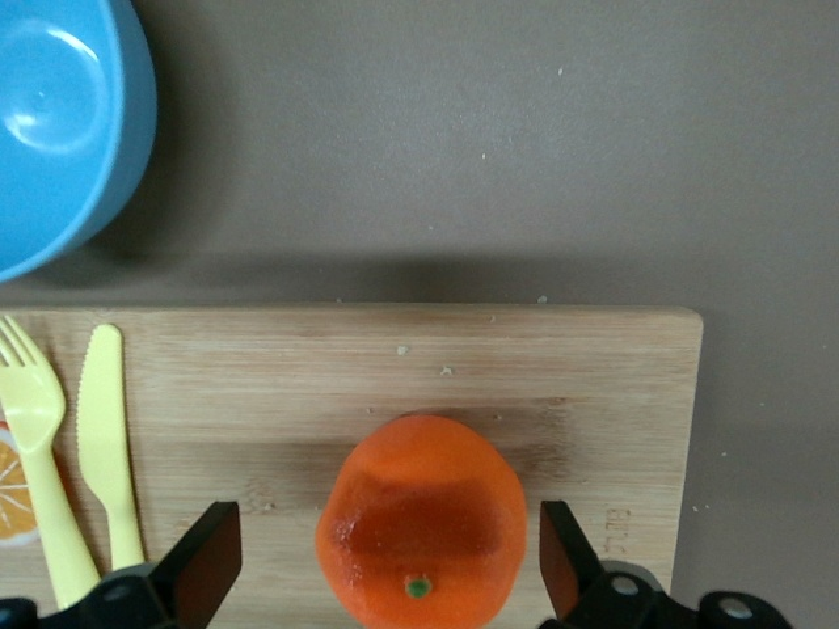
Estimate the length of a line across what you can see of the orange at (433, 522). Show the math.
Physical size ≈ 7.0 cm
Opposite edges: (319, 522), (526, 522)
Size in pixels = 526 - 319 = 207 px
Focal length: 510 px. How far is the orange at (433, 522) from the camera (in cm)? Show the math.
Depth = focal length × physical size / size in pixels = 510 × 7.0 / 207 = 17.2 cm
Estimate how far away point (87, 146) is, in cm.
18.3
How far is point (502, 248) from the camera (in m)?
0.203
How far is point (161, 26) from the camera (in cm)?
18.9
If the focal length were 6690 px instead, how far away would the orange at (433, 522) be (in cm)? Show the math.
Depth = focal length × physical size / size in pixels = 6690 × 7.0 / 207 = 226.2 cm
